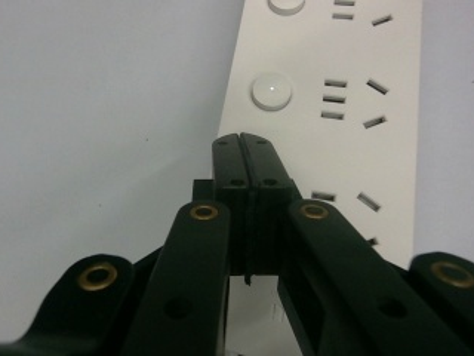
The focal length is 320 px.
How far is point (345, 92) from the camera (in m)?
0.12
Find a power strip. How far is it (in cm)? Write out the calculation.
Position in the image: (323, 86)
Opposite edges: (221, 126), (416, 133)
Size in pixels = sqrt((416 - 221)^2 + (133 - 126)^2) = 195 px
Actual size: about 7.0 cm
Depth = focal length * actual size / size in pixels = 320 * 7.0 / 195 = 11.5 cm
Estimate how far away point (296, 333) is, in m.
0.07
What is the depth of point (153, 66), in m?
0.17
